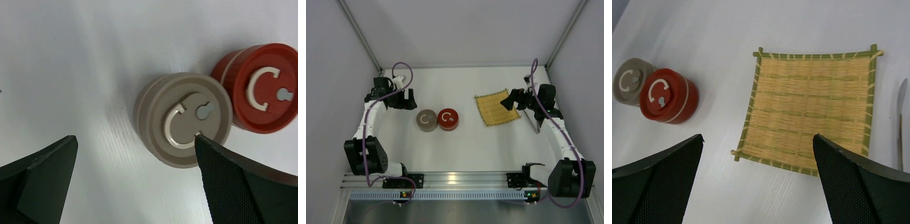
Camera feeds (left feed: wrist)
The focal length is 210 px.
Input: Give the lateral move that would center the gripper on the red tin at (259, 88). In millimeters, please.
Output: Right: 157 mm.
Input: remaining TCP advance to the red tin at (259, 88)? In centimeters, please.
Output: 10.9 cm.
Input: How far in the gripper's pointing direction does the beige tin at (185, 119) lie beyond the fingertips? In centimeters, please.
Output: 6.7 cm.
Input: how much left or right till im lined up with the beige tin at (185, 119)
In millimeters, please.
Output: Right: 59 mm.
